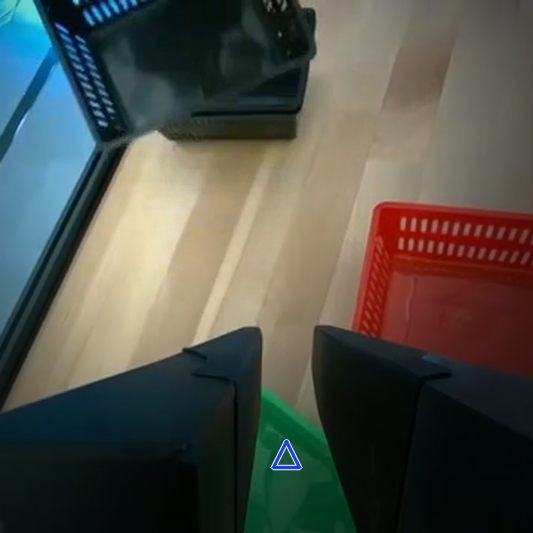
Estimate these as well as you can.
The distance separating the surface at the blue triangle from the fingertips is 0.239 m.
